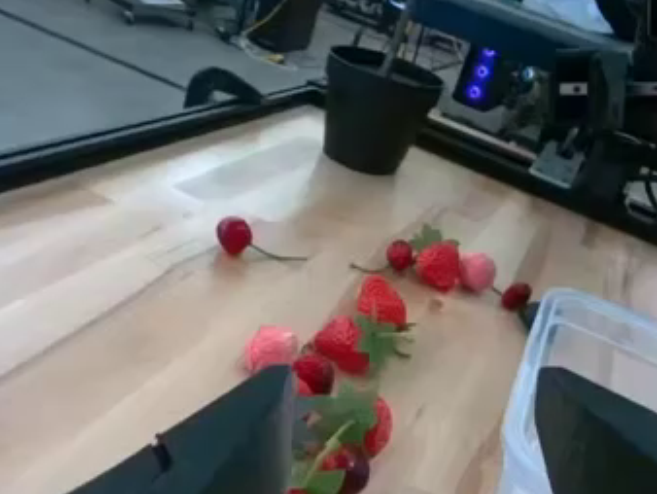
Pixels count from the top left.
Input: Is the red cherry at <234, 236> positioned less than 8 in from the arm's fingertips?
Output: Nope.
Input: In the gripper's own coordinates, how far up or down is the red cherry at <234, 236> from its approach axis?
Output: 2.2 in down.
